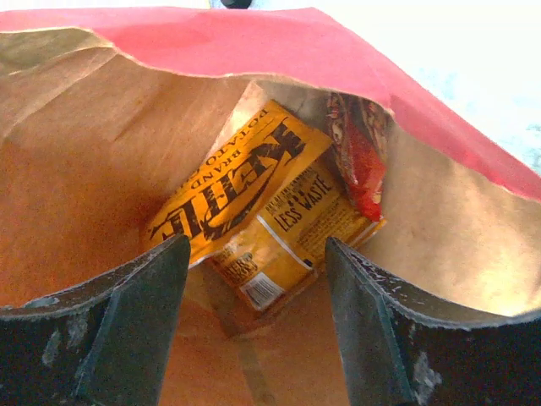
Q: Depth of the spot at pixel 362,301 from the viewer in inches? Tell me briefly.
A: Estimated at 3.9 inches.
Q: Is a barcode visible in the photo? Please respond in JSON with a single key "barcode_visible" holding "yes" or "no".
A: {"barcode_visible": "yes"}
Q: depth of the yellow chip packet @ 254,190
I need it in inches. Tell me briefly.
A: I'd say 9.5 inches.
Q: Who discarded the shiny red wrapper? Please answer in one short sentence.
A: The photo does not show who discarded the red wrapper.
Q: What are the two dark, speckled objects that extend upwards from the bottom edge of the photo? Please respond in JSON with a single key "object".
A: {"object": "gripper fingers"}
